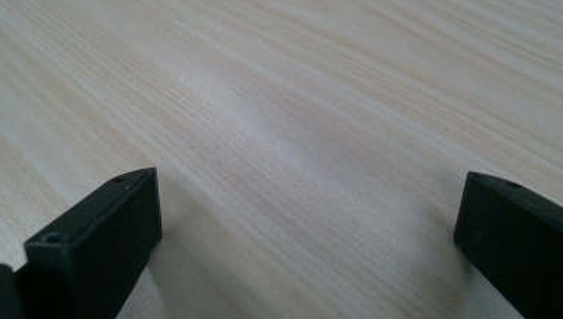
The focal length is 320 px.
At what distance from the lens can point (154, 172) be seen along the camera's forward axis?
0.256 feet

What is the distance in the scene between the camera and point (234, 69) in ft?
0.423

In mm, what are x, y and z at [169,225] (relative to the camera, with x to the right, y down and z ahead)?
(-36, 21, 100)

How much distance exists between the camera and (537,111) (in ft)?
0.399

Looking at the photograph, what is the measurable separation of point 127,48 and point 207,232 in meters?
0.089

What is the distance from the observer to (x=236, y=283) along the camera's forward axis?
0.092 meters

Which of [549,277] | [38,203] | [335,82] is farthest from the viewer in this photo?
[335,82]

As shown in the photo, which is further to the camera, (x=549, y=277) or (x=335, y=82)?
(x=335, y=82)

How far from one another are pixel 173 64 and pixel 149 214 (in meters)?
0.077

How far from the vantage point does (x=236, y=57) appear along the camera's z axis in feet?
0.432

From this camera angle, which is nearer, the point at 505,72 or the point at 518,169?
the point at 518,169

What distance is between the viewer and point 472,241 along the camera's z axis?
0.081 metres

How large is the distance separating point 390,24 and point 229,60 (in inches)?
2.93

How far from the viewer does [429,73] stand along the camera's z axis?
12.9cm

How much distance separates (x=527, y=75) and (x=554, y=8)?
0.049m

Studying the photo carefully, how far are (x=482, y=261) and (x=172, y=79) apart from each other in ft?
0.392

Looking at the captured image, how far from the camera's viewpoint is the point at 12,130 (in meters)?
0.115

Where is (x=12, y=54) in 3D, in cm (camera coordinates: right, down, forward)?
(-11.5, -4.5, 13.2)

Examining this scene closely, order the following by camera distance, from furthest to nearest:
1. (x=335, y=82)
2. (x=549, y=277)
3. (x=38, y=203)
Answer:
(x=335, y=82) > (x=38, y=203) > (x=549, y=277)

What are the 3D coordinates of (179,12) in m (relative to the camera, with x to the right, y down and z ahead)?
(-0.047, -0.068, 0.144)

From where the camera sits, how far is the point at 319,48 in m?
0.135

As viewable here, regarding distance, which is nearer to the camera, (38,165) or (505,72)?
(38,165)

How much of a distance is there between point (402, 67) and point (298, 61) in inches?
1.68
